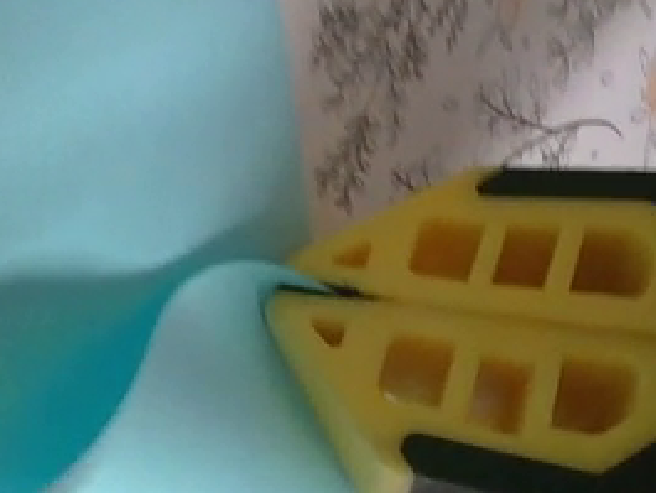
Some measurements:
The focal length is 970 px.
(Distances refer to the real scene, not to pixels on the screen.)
**Question:** Checking: how far is pixel column 258, row 55 from pixel column 578, row 115?
**Answer:** It's about 0.122 meters.

**Question:** Estimate how far pixel column 211, row 298 lies from pixel column 553, row 353 in the physical scene.
**Answer:** That's roughly 0.049 meters.

**Question:** Quick one: depth of pixel column 258, row 55?
**Answer:** Pixel column 258, row 55 sits about 0.150 meters away.

**Question:** For this image, determine the depth of pixel column 129, row 380.
**Answer:** The camera is 0.140 meters from pixel column 129, row 380.

